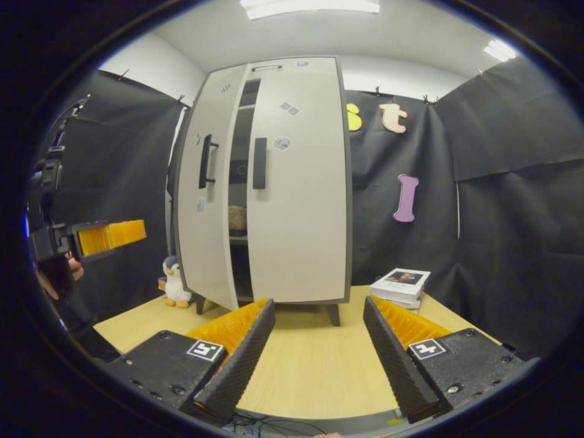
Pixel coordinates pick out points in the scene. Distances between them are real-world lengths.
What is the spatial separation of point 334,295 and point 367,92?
52.82 inches

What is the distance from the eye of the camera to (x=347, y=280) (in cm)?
47.7

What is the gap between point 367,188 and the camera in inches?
37.72

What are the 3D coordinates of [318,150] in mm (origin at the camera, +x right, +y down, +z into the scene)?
(64, -199, 465)

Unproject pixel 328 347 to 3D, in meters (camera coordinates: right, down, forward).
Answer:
(0.080, 0.370, 0.384)

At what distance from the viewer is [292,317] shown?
554 millimetres

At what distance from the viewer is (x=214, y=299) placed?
418mm

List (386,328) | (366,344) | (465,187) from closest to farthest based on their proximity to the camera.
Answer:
(386,328) → (366,344) → (465,187)

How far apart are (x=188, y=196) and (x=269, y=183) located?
0.239 metres

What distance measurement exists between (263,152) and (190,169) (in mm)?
224

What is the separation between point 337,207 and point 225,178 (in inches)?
10.87

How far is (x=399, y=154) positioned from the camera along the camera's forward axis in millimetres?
922

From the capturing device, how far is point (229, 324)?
10.4 cm

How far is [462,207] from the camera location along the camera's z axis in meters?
0.786

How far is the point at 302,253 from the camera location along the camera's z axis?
1.549 ft

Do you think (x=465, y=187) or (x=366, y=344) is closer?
(x=366, y=344)

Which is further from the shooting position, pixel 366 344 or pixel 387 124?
pixel 387 124

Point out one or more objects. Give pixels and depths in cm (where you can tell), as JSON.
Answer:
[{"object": "penguin plush", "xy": [174, 280]}, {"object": "shoe cabinet", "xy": [265, 182], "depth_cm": 45.7}]
